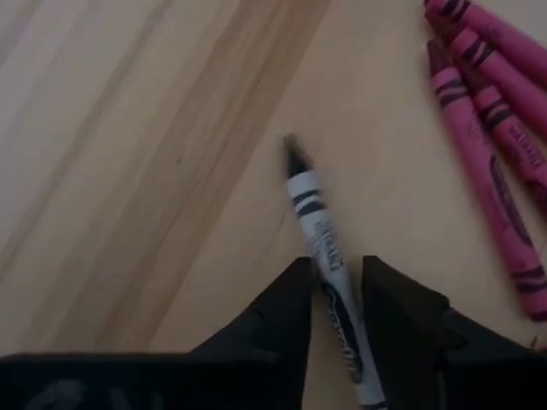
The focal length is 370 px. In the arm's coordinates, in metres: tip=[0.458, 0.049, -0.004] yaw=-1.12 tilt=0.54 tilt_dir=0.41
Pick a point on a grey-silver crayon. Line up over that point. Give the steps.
Grey-silver crayon: at (321, 232)
Where the gripper would land: (341, 272)
Offset right in the picture: about -0.007 m
Offset up in the picture: about 0.011 m
Picture right, in the arm's axes = (cos(yaw), sin(yaw)) = (cos(-1.12), sin(-1.12)) = (0.436, -0.900)
Picture up, in the arm's axes = (-sin(yaw), cos(yaw)) = (0.900, 0.436)
Move = offset right * picture right + offset up * picture up = -0.007 * (0.436, -0.900) + 0.011 * (0.900, 0.436) = (0.007, 0.011) m
Target = tip + move = (0.458, 0.049) + (0.007, 0.011) = (0.465, 0.060) m
Distance to move = sqrt(0.007^2 + 0.011^2) = 0.013 m
Already lined up (within 0.02 m)? 0.013 < 0.02, so yes
